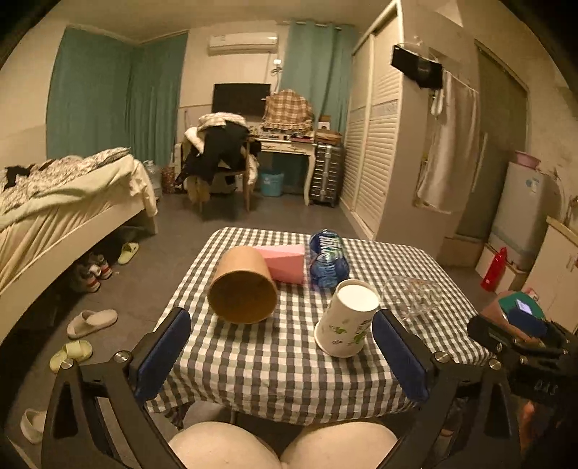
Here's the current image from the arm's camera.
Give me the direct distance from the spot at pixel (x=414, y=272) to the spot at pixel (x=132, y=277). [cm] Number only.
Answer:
133.8
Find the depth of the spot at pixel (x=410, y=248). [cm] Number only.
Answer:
55.2
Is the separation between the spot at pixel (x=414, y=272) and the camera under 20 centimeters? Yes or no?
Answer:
No.
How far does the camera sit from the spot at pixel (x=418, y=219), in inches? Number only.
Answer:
52.1
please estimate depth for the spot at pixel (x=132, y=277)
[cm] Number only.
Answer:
108.1
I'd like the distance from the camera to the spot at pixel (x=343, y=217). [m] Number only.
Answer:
2.250
